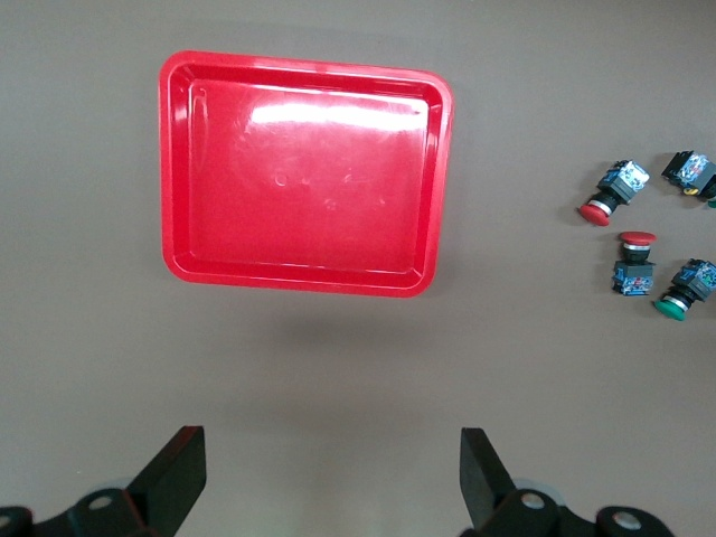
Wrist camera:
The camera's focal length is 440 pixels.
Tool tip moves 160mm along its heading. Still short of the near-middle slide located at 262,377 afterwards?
Can't see any near-middle slide
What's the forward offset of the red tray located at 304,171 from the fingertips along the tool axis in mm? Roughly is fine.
380
